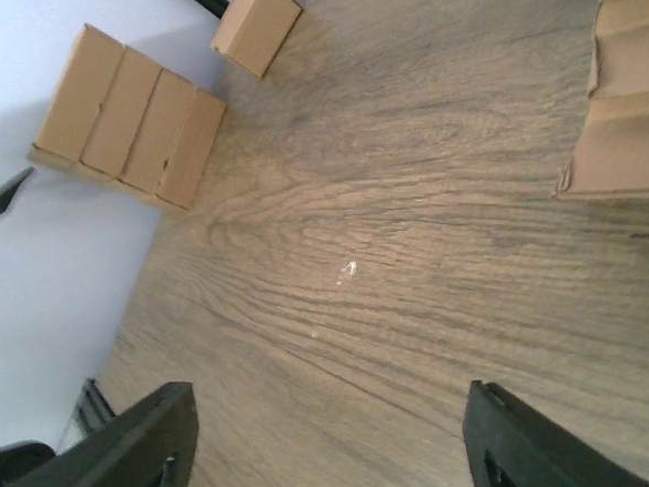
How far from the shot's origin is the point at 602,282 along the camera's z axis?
0.694 ft

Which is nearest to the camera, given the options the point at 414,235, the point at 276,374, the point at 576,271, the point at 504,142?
the point at 576,271

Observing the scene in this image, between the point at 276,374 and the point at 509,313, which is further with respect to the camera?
the point at 276,374

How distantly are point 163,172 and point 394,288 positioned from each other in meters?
0.450

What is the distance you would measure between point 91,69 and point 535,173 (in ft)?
1.877

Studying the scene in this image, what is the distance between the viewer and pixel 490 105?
301mm

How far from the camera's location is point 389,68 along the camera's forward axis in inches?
15.93

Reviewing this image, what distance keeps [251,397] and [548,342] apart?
0.851 ft

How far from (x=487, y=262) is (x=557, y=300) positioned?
0.155 ft

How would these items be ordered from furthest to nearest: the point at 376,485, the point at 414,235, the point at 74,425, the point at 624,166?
the point at 74,425 > the point at 414,235 > the point at 376,485 > the point at 624,166

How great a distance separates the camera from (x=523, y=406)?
0.258 ft

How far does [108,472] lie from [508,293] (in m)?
0.228

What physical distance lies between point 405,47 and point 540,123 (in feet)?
0.584

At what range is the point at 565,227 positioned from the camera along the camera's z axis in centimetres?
23.4

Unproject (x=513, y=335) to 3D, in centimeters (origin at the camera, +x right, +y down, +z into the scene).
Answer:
(10.3, 5.0, 23.4)

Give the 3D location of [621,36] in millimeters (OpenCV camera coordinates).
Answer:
(160, -111, 232)

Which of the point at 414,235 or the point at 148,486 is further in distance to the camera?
the point at 414,235

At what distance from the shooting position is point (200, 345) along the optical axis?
486 mm

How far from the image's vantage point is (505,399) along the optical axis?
8.3 cm

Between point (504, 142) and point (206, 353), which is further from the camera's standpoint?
point (206, 353)

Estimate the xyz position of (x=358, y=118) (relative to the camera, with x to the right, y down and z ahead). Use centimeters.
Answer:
(3.3, -11.9, 41.2)

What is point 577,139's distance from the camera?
247 mm

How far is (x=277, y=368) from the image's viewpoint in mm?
371
